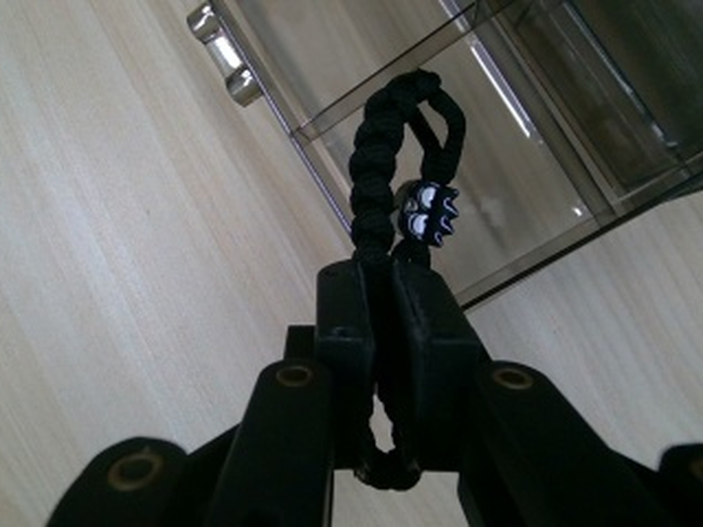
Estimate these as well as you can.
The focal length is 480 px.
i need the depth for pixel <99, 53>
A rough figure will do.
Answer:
About 18 centimeters
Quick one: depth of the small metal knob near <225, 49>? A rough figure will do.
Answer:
About 15 centimeters
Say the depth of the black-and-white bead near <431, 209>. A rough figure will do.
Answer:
About 9 centimeters
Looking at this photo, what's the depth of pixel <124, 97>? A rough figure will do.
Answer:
About 18 centimeters
